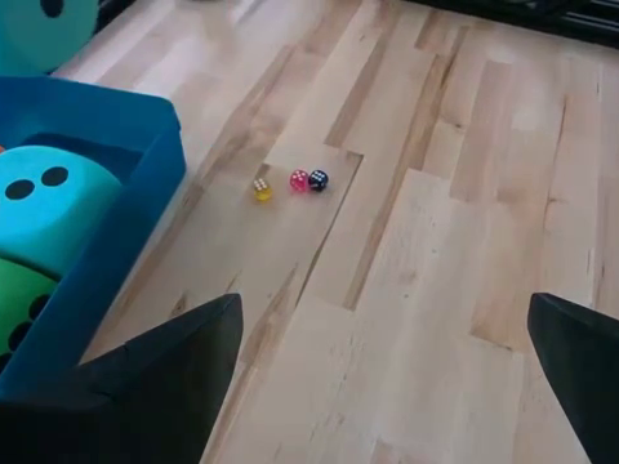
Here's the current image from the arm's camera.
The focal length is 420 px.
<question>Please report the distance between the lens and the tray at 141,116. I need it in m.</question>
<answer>0.376</answer>
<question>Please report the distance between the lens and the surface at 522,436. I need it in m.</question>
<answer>0.266</answer>
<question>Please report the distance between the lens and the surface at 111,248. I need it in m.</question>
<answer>0.323</answer>
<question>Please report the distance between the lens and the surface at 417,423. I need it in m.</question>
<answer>0.276</answer>
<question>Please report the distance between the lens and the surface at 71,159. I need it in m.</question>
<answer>0.307</answer>
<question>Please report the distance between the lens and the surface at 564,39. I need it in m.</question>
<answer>0.495</answer>
